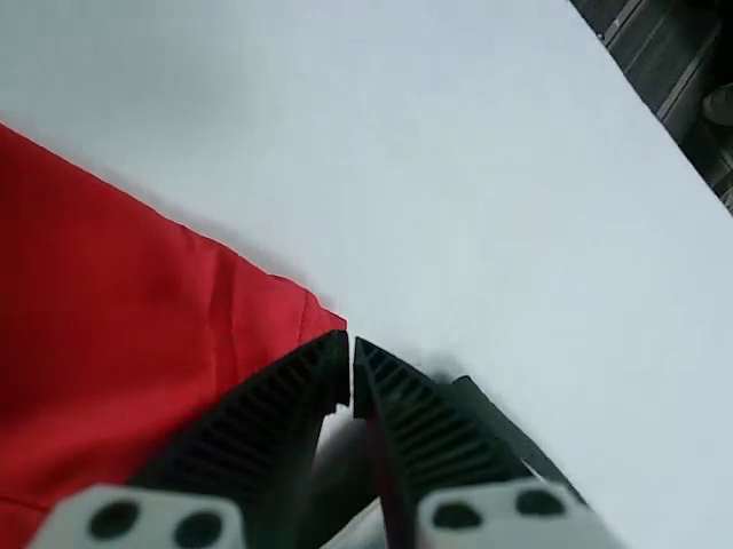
1. Please estimate how far the point at (608,408) lies from the point at (55,89). Measure in millimetres.
296 mm.
2. Please estimate how far the point at (706,233) lies from the point at (316,388). Measure in millimetres.
284 mm.
3. Please estimate how far the point at (285,154) lies from the point at (239,430). Measure in millimetres.
147 mm.
